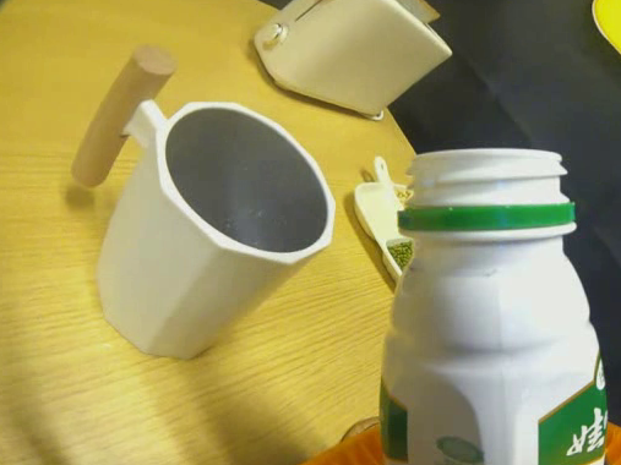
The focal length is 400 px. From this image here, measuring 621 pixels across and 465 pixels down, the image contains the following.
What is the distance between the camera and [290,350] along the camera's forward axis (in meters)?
0.234

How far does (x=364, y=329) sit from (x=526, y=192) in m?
0.235

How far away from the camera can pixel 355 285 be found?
319mm

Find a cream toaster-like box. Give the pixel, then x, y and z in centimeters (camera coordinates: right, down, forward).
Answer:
(352, 40), at (2.2, -24.0, 40.4)

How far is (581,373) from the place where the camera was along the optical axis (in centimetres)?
6.3

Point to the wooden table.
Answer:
[15,359]

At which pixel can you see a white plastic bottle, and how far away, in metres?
(493, 359), 0.066 metres

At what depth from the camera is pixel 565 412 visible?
6.1 cm

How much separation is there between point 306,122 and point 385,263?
0.725 ft

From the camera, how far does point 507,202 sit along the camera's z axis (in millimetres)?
71

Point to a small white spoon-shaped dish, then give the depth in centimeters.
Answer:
(385, 224), 39.0 centimeters

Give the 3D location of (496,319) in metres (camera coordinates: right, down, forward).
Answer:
(0.034, 0.019, 0.067)

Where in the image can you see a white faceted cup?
[211, 224]

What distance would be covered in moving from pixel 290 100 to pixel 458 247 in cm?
44.0

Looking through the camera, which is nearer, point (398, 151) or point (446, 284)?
point (446, 284)

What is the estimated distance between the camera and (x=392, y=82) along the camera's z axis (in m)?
0.519

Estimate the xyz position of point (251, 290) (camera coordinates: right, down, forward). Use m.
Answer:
(-0.021, 0.022, 0.140)

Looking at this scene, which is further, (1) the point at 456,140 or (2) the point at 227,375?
(1) the point at 456,140

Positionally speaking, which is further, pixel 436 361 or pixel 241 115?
pixel 241 115

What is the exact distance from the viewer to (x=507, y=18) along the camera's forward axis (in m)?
0.657

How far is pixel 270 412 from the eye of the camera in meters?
0.190

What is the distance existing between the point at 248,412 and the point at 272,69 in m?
0.402
